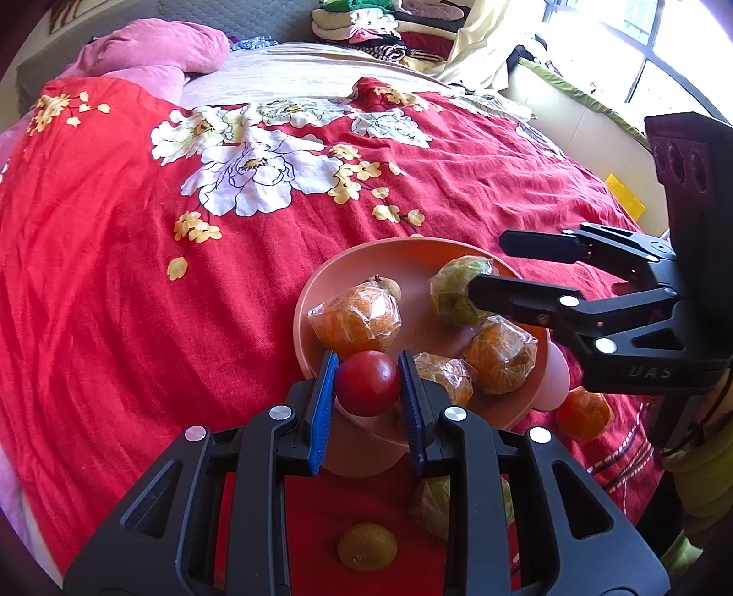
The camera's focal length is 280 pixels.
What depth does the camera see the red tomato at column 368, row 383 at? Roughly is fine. Looks like 4 inches.
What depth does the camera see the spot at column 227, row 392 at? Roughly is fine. Looks like 5 inches.
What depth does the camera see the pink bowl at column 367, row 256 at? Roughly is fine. Looks like 7 inches.
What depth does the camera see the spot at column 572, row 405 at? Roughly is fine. Looks like 5 inches.
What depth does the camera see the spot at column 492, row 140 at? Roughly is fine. Looks like 15 inches.
